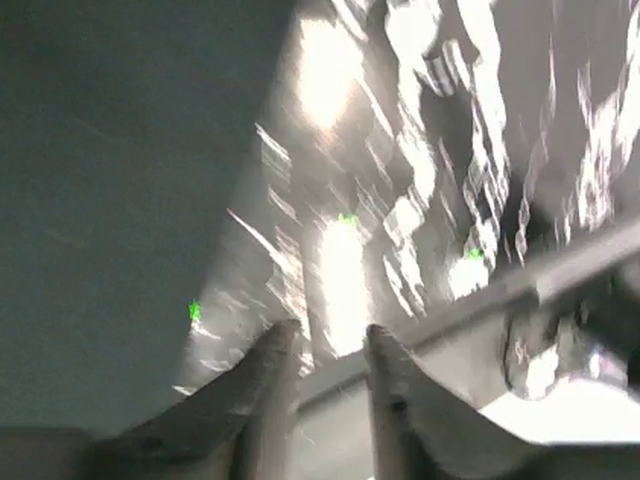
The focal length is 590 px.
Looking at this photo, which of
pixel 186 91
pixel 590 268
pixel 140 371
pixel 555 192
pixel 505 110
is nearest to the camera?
pixel 186 91

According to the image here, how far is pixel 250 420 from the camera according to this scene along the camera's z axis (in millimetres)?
83

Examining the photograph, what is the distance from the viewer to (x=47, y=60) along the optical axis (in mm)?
210

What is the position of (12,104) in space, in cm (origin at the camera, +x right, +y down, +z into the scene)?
(-10.8, -4.8, 21.1)

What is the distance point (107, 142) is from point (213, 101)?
46mm

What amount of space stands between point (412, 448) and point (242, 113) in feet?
0.68

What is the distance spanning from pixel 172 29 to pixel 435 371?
30.9cm

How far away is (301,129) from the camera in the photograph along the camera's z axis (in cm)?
27.7

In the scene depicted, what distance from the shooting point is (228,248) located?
28.9cm

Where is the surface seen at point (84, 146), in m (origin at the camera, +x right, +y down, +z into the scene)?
(-0.090, -0.036, 0.231)

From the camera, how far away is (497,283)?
422 mm

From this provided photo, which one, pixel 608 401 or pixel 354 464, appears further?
pixel 608 401

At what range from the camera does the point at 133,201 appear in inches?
9.91

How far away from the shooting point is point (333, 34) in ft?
0.86

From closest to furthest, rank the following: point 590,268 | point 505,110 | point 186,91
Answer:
point 186,91 < point 505,110 < point 590,268

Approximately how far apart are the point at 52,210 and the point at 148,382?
0.11 meters

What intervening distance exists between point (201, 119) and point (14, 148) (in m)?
0.07

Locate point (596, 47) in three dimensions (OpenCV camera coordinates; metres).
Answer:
(0.167, -0.116, 0.353)

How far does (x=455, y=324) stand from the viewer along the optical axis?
0.42m

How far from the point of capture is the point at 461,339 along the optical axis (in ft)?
1.42

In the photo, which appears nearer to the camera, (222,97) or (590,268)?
(222,97)

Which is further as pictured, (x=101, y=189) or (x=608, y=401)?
(x=608, y=401)
